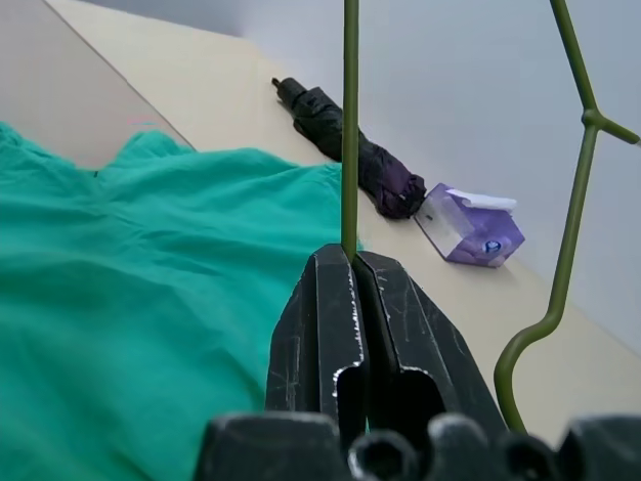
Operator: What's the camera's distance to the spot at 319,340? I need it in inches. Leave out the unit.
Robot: 2.4
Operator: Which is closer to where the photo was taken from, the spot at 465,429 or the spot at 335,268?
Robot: spot at 465,429
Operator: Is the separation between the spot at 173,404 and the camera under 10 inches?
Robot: Yes.
